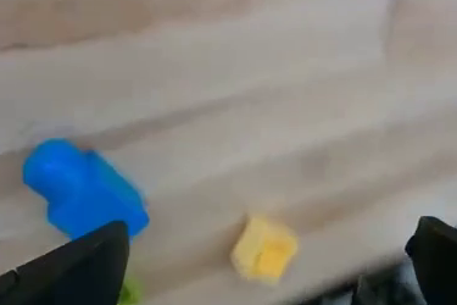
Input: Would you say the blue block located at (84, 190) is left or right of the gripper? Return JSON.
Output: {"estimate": "left"}
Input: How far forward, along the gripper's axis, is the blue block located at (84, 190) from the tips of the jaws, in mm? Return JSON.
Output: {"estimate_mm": 68}
